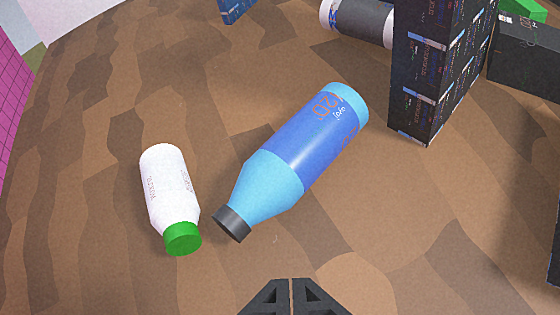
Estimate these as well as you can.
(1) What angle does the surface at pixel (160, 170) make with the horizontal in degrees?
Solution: 10°
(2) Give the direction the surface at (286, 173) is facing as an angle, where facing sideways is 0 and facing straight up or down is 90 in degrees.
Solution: 49°
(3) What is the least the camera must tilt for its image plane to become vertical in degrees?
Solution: 50°
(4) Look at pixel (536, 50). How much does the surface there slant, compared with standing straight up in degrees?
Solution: 0°
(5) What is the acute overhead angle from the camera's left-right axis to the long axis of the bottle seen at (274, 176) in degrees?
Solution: 48°
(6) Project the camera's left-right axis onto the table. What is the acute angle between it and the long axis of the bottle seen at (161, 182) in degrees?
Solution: 66°
